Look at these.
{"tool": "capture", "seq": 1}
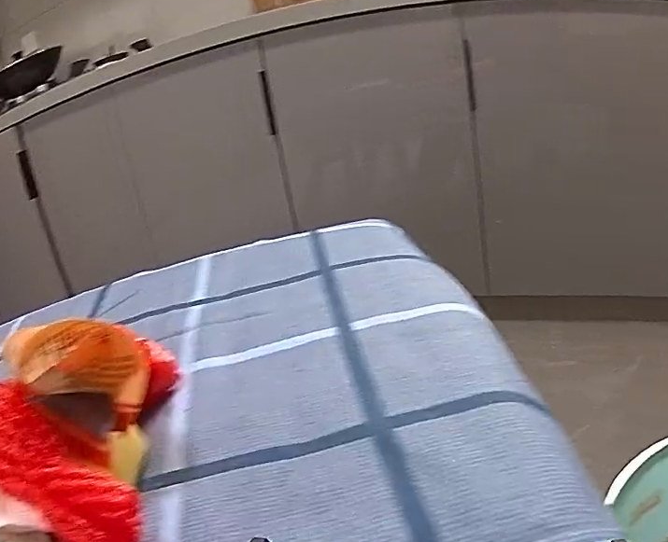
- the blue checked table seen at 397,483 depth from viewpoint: 224 mm.
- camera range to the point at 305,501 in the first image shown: 228 mm.
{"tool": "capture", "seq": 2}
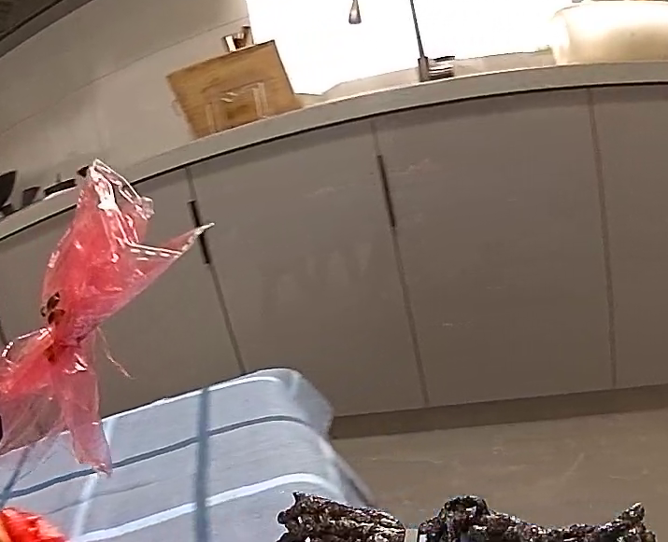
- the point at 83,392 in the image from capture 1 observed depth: 232 mm.
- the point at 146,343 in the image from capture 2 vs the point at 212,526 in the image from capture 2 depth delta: 1090 mm.
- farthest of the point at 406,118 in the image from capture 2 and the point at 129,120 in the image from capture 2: The point at 129,120 in the image from capture 2.
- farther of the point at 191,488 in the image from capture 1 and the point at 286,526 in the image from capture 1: The point at 191,488 in the image from capture 1.
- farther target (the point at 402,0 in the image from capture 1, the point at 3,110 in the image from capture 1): The point at 3,110 in the image from capture 1.
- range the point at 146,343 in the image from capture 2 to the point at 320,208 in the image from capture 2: 586 mm.
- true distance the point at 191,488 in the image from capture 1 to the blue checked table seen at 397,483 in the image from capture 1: 99 mm.
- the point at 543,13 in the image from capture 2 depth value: 1473 mm.
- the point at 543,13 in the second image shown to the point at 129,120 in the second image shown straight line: 1357 mm.
